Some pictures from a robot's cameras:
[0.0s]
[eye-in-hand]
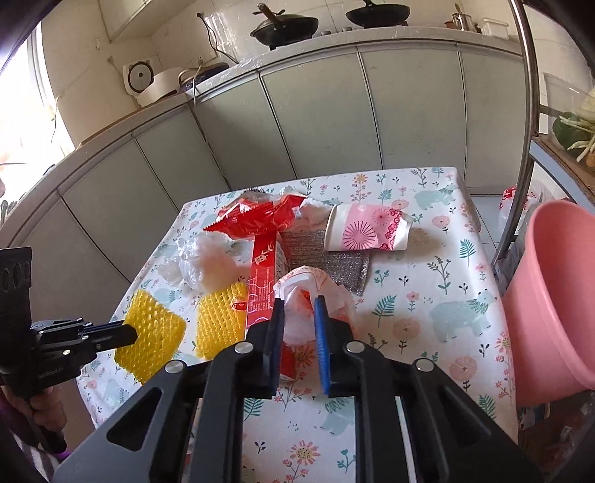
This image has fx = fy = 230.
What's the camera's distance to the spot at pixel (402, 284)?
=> 7.7 inches.
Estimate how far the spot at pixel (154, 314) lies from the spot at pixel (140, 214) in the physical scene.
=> 27.7 inches.
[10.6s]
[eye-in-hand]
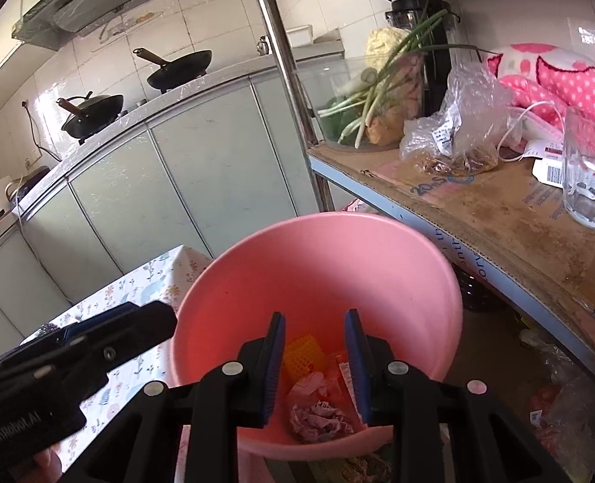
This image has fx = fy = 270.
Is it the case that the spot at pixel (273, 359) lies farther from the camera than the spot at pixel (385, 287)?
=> No.
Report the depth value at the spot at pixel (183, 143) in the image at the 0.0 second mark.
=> 33.7 inches.
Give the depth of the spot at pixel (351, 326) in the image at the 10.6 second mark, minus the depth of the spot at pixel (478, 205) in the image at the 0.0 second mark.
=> -28.0 inches.
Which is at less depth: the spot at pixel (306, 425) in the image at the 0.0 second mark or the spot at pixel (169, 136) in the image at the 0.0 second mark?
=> The spot at pixel (306, 425) in the image at the 0.0 second mark.
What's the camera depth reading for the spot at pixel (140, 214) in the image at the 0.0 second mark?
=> 26.8 inches.
